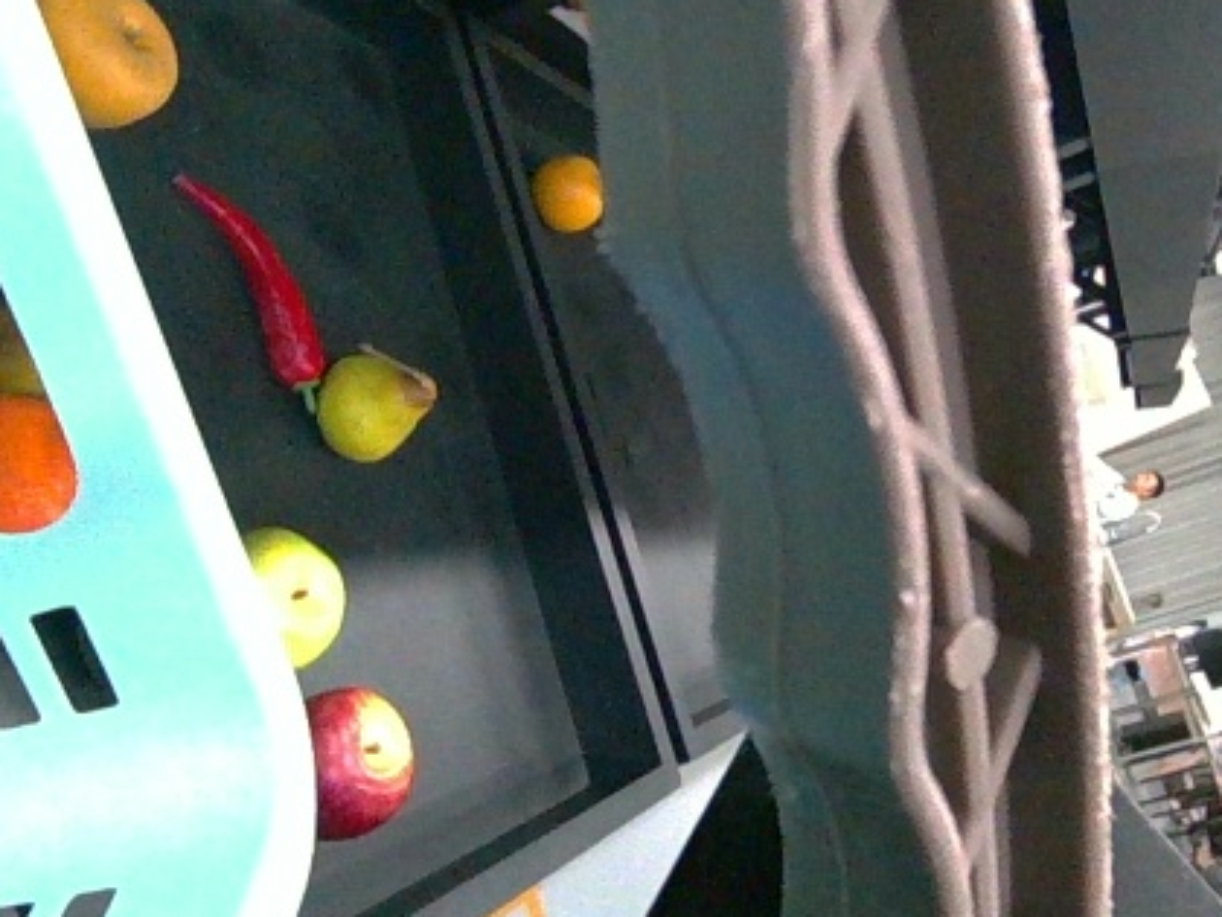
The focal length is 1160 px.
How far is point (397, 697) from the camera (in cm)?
75.0
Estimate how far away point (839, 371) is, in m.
0.061
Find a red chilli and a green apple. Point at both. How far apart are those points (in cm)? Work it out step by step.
Red chilli: at (298, 356), depth: about 72.8 cm
Green apple: at (304, 583), depth: about 61.4 cm
Offset across the image: about 13.7 cm
Depth offset = 72.8 - 61.4 = 11.4 cm
Total distance = sqrt(offset across the image^2 + depth offset^2) = sqrt(13.7^2 + 11.4^2) = 17.8 cm
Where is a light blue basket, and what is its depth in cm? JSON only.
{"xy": [149, 810], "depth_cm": 22.5}
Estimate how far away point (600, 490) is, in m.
0.999
